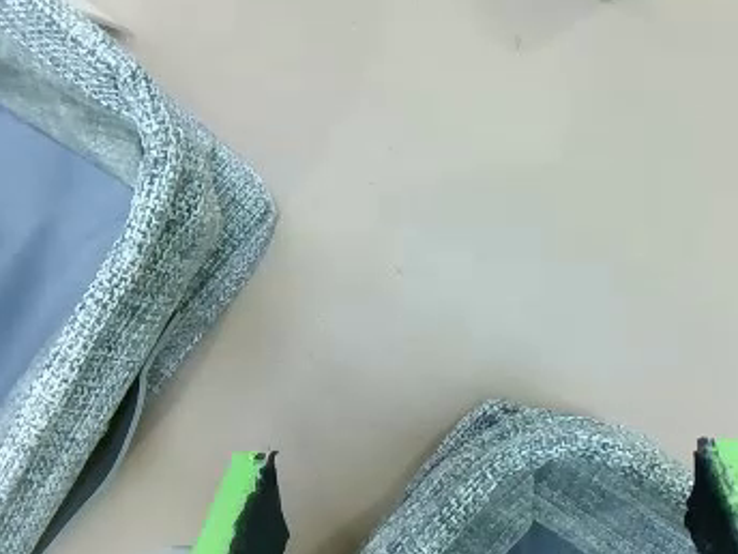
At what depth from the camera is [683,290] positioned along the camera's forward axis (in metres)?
0.268

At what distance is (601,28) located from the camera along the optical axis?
278 millimetres

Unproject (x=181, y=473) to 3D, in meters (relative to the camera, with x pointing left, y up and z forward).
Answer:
(0.066, -0.067, 0.257)

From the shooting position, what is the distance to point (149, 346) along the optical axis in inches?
7.95

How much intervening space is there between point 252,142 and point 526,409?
0.134 m

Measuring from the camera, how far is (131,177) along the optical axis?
252 mm

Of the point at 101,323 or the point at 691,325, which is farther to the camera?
the point at 691,325

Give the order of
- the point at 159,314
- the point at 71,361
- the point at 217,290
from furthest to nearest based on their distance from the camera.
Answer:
1. the point at 217,290
2. the point at 159,314
3. the point at 71,361

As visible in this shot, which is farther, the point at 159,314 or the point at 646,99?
the point at 646,99

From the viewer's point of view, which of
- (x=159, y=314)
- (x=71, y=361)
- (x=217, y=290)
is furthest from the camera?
(x=217, y=290)

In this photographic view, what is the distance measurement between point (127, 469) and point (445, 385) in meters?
0.115

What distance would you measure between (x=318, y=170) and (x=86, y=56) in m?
0.121

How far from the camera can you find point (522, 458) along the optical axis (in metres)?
0.176

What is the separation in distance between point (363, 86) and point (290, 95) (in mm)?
26

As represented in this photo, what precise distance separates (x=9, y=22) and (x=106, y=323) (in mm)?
76

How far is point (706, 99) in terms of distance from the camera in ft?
0.906

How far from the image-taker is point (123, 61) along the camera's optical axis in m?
0.155

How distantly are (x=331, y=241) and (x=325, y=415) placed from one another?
0.059m

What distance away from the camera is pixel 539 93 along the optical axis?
0.274 metres

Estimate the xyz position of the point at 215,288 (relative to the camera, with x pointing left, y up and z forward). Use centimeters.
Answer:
(5.2, -0.4, 25.7)

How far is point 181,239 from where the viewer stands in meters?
0.180

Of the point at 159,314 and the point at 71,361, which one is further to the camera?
the point at 159,314

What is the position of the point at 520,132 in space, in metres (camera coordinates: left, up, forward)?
(-0.054, 0.053, 0.273)
